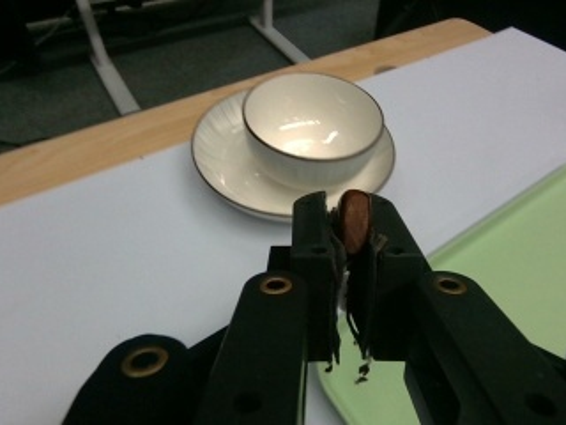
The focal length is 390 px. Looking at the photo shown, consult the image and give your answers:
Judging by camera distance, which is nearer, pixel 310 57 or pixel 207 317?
pixel 207 317

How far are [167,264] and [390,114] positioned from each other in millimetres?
290

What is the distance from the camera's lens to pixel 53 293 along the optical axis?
0.921 feet

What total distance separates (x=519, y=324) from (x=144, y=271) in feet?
0.914

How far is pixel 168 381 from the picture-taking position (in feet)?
0.182

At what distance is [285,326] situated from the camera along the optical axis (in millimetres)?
63

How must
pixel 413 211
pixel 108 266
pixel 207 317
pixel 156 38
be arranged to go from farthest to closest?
pixel 156 38 > pixel 413 211 > pixel 108 266 > pixel 207 317

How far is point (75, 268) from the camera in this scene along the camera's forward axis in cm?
29.4

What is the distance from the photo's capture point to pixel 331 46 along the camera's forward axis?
178.6 cm

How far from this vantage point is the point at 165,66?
1.629 metres

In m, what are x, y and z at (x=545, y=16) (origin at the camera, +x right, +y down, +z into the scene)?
(0.696, -0.518, 0.972)

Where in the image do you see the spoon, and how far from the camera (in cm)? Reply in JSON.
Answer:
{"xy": [356, 216], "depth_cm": 9.1}

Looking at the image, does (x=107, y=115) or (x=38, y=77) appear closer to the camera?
(x=107, y=115)

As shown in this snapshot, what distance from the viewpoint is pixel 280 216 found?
29.1cm

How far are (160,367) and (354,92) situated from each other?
1.024 ft

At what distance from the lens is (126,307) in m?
0.274

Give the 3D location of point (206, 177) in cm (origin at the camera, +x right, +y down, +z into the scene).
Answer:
(-6.1, -2.8, 31.3)

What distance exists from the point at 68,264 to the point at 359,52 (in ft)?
1.539
